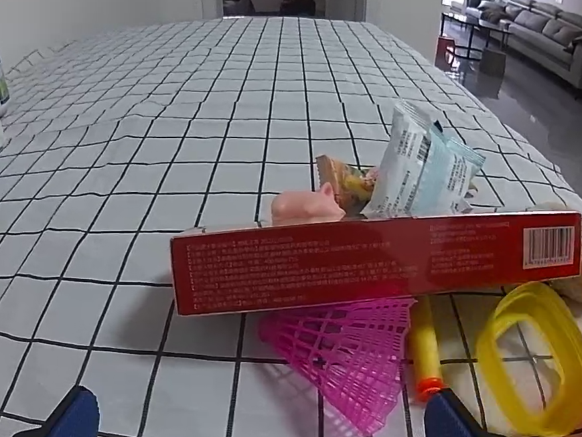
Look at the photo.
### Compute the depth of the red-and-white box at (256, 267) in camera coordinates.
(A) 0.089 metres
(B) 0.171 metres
(B)

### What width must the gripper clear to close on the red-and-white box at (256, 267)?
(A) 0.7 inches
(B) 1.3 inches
(B)

